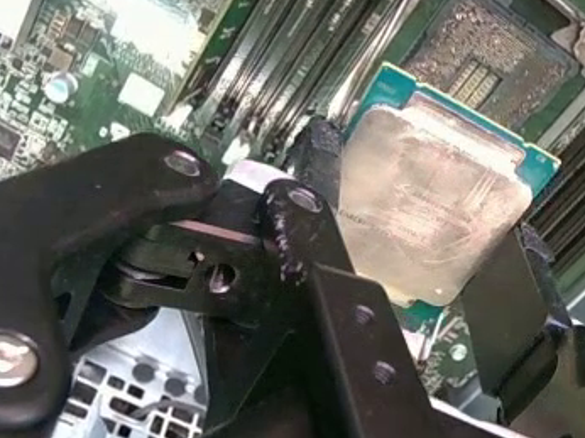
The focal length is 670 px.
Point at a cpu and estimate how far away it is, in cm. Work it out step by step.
Position in the image: (437, 193)
Edges: (342, 154), (497, 241)
Size in pixels = sqrt((497 - 342)**2 + (241 - 154)**2) = 178 px
Actual size ~ 4.0 cm
Depth = focal length * actual size / size in pixels = 670 * 4.0 / 178 = 15.1 cm
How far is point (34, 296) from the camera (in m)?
0.069
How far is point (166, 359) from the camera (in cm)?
32.3
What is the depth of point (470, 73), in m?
0.231
